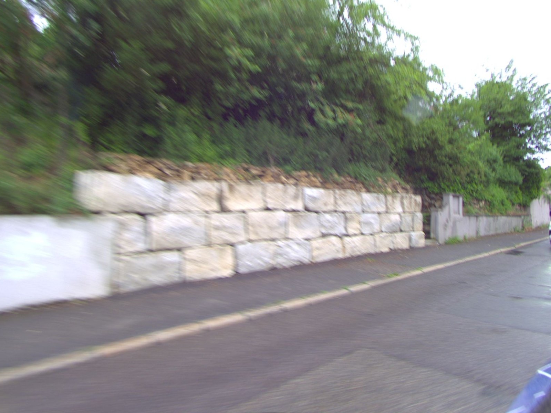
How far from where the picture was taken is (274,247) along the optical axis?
327 inches

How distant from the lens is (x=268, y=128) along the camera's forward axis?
10.1 metres

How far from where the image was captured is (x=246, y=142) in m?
9.50

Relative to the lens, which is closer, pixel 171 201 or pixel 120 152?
pixel 171 201

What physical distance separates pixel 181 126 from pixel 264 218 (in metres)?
2.88

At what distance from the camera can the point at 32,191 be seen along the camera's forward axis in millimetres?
5217

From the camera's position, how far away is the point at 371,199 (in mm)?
11452

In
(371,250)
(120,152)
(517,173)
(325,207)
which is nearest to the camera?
(120,152)

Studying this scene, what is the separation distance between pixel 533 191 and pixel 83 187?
28.0 m

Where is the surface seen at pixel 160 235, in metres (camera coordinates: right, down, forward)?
(-2.19, 0.54, 6.48)

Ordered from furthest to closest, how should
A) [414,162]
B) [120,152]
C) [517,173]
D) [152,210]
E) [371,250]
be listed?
[517,173] > [414,162] > [371,250] > [120,152] > [152,210]

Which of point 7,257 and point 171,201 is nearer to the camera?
point 7,257

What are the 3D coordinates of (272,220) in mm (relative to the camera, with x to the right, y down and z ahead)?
(-79, 324, 8485)

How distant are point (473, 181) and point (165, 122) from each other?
14736 millimetres

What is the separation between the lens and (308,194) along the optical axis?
941 centimetres

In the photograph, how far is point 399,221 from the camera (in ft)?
40.0

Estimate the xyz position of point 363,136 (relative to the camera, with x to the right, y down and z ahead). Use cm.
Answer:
(335, -257, 1305)

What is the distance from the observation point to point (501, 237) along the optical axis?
16.4 m

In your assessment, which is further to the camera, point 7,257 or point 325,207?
point 325,207

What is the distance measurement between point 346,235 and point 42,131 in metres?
8.16

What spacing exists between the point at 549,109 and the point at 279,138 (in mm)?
22741

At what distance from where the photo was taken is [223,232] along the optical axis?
7.47 m

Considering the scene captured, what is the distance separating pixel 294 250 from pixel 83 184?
4.95 meters
